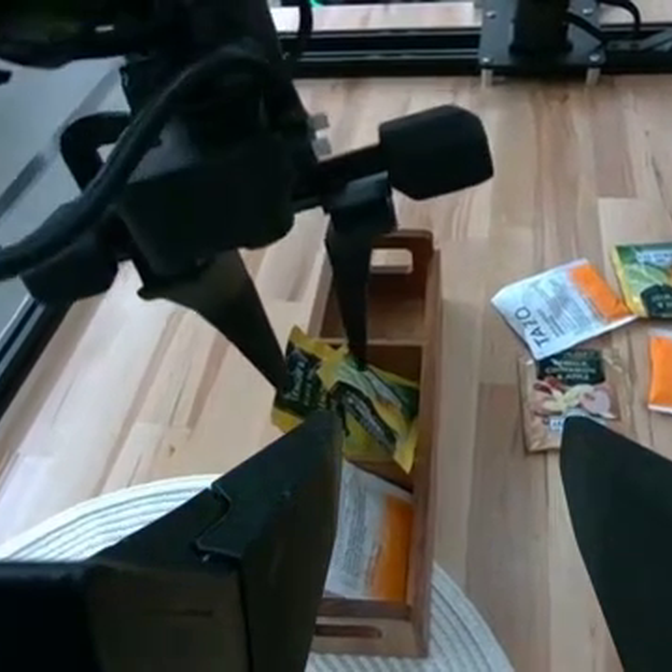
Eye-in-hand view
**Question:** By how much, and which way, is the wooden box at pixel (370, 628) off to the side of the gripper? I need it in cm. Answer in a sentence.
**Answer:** Compared with the fingertips, the wooden box sits off to the side by 3 cm left.

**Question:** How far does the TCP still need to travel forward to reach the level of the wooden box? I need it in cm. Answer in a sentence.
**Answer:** The forward distance from the fingertips along the tool axis to the wooden box is 11 cm.

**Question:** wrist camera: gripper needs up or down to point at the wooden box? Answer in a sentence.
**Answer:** In image space, the end effector points at the wooden box after moving down.

